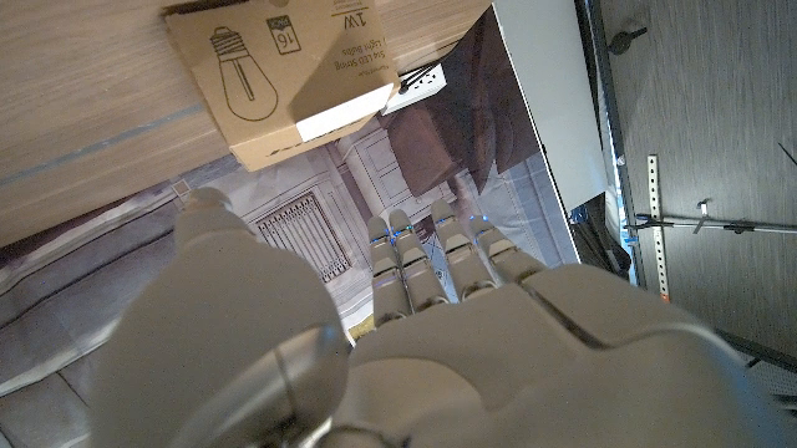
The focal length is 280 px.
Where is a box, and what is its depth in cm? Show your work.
Pixel: (289, 60)
Edge pixels: (203, 93), (381, 28)
Size in pixels = √((381 - 203)² + (93 - 28)²) = 189 px
Real size ≈ 15.0 cm
Distance from the camera = focal length · real size / size in pixels = 280 · 15.0 / 189 = 22.2 cm
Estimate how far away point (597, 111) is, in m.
1.536
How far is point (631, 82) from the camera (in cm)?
131.9
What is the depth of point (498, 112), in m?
0.681
